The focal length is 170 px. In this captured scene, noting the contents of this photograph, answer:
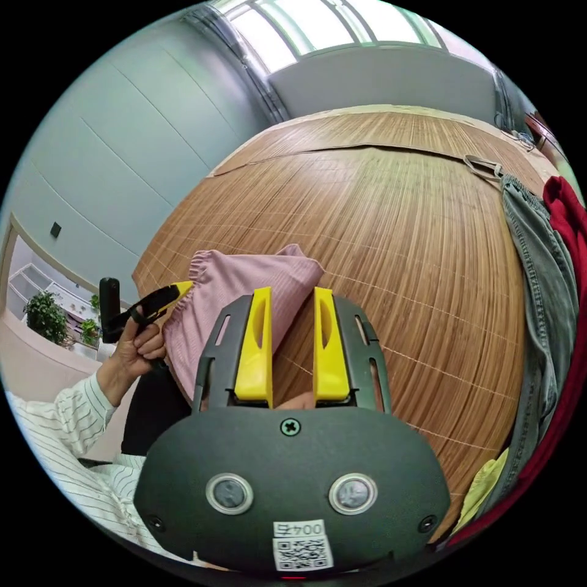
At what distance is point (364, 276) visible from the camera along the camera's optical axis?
0.240 meters

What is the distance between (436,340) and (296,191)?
0.451 metres

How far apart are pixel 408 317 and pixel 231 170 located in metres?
1.064

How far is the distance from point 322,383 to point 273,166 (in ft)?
2.414

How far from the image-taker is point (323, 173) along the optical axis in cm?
40.0

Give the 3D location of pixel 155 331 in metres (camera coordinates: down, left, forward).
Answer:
(0.064, 0.274, 0.260)

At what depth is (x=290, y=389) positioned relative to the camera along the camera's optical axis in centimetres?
21.0

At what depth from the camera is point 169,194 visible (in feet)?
4.028

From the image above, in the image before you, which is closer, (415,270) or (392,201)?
(415,270)

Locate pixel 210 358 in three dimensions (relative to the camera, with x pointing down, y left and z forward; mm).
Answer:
(28, 41, 71)

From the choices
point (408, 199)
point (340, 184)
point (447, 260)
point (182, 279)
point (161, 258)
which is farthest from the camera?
point (161, 258)

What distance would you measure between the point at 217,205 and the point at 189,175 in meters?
1.411

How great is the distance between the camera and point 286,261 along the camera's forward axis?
0.824 ft

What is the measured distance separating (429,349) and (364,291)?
11.8cm

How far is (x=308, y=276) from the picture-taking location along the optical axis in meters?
0.238

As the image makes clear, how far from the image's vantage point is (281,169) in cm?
50.3

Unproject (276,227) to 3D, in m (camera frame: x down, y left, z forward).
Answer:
(-0.161, 0.046, 0.366)

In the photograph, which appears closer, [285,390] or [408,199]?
[285,390]

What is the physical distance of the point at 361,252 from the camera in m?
0.259

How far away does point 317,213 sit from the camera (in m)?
0.336

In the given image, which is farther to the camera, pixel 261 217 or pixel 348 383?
pixel 261 217

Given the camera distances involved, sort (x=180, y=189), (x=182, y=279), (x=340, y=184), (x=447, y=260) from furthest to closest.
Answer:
(x=180, y=189), (x=182, y=279), (x=340, y=184), (x=447, y=260)

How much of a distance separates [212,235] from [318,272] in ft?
1.340
